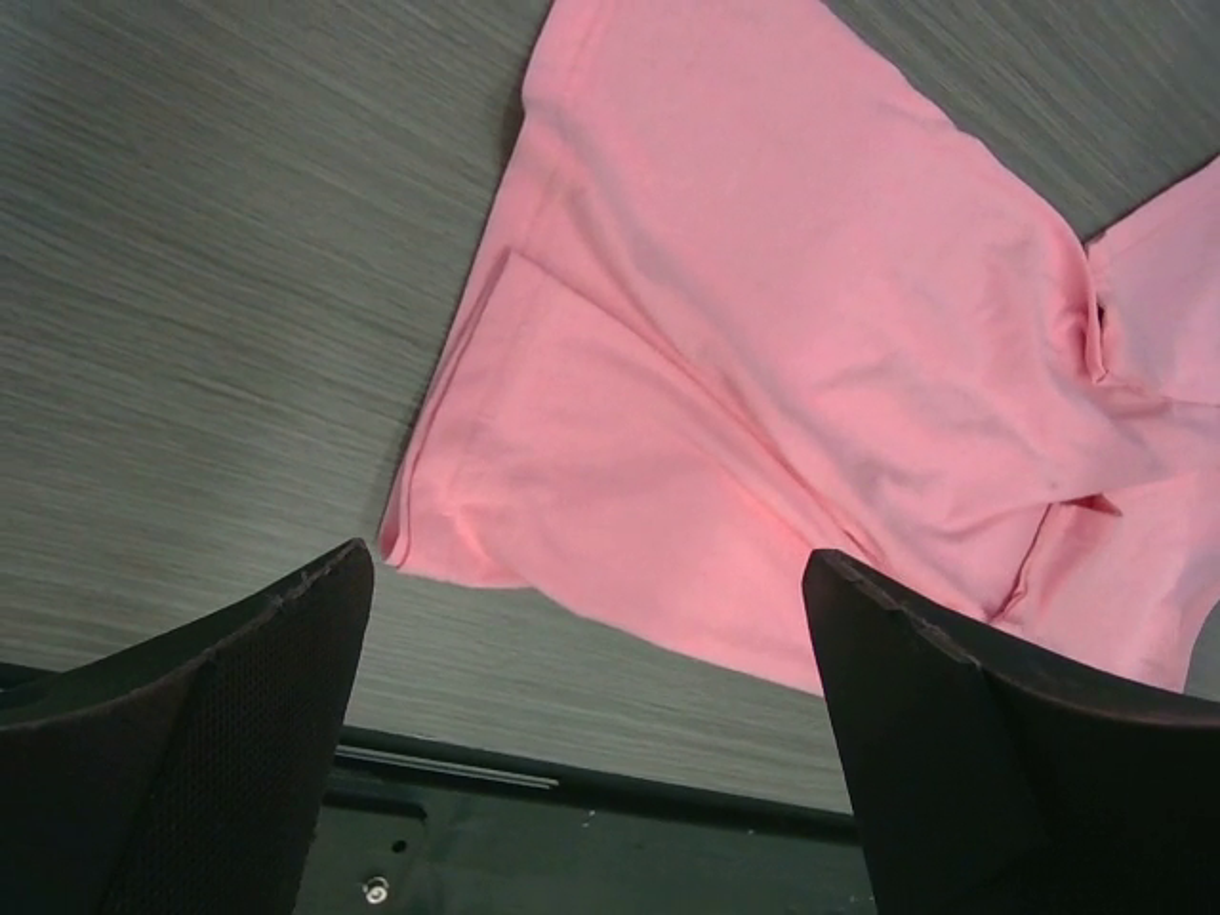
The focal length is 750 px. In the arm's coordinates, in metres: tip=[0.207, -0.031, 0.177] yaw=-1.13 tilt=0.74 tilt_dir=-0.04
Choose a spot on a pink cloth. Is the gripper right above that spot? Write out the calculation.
Pink cloth: pixel (769, 325)
Spot straight below the gripper: (437, 418)
Offset right in the image ≈ 0.154 m
Offset up in the image ≈ 0.033 m
Image right, in the arm's axes = (cos(yaw), sin(yaw)) = (cos(-1.13), sin(-1.13)) = (0.427, -0.904)
Image up, in the arm's axes = (-sin(yaw), cos(yaw)) = (0.904, 0.427)
Move = offset right × image right + offset up × image up = 0.154 × (0.427, -0.904) + 0.033 × (0.904, 0.427) = (0.096, -0.125) m
New position = tip + move = (0.207, -0.031) + (0.096, -0.125) = (0.303, -0.156) m
Length of the move = √(0.096² + (-0.125)²) = 0.158 m
Lined up (within 0.02 m)? 0.158 ≥ 0.02, so no
